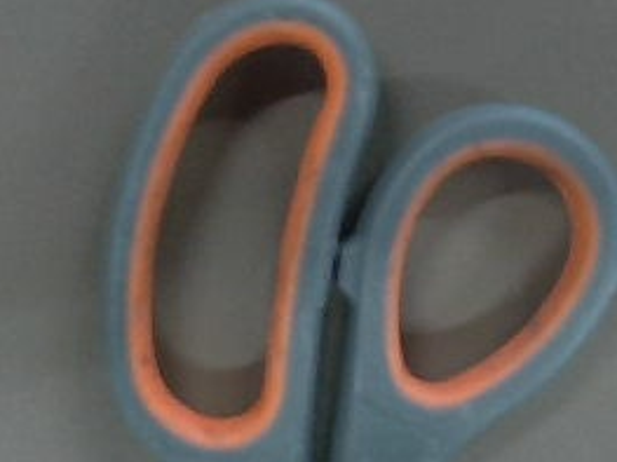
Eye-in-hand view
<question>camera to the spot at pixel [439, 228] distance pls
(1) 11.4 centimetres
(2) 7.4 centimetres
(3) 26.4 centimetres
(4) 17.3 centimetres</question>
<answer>4</answer>
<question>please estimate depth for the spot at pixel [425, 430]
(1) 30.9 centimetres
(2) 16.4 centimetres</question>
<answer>2</answer>
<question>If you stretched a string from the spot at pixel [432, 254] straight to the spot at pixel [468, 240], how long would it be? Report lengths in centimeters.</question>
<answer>0.6 centimetres</answer>
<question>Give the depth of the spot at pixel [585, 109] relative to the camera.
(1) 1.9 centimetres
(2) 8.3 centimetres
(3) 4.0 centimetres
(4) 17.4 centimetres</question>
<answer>4</answer>
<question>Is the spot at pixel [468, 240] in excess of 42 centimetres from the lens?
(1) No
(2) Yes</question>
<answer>1</answer>
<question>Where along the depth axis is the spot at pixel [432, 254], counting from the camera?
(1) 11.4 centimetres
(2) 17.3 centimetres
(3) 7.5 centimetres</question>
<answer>2</answer>
